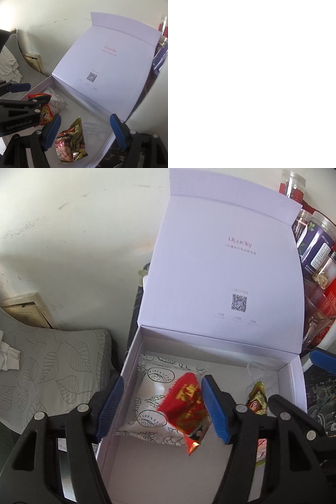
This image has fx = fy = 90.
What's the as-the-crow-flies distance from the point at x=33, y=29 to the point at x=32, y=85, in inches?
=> 18.9 inches
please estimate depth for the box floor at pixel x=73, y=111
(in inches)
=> 8.6 inches
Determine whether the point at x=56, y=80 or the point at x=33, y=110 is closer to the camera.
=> the point at x=33, y=110
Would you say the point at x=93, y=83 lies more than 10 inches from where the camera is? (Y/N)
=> N
